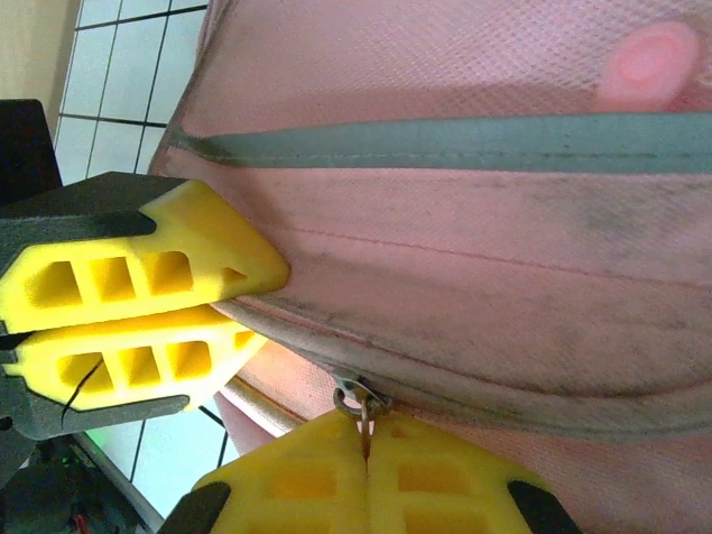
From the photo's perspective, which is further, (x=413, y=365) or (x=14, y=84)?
(x=14, y=84)

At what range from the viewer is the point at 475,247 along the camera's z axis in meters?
0.09

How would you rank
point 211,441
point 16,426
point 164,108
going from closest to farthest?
point 16,426 → point 211,441 → point 164,108

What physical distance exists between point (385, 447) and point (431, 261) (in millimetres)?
40

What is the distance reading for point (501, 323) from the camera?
0.08 meters

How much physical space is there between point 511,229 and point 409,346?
3.0cm

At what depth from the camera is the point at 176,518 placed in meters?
0.06

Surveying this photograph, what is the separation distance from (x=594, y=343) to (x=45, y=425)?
0.12 meters

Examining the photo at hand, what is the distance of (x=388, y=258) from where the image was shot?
103 millimetres

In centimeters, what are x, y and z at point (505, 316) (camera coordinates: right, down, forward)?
(2.7, 0.9, 8.1)

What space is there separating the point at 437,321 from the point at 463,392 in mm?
15

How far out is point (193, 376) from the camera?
11.7cm

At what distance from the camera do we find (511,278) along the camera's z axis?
8.4 centimetres

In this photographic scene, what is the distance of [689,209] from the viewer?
67mm

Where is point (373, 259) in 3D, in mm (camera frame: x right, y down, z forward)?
(4, -2, 106)

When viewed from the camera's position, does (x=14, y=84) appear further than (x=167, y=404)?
Yes

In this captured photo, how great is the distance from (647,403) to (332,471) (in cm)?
4.9

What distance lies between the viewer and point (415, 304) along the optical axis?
0.301ft

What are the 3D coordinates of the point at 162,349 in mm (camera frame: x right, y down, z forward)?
(-49, 21, 111)

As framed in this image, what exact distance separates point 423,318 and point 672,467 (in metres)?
0.05

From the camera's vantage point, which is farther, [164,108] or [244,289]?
[164,108]

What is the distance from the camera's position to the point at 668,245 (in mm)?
69

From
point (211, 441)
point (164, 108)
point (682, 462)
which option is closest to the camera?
point (682, 462)
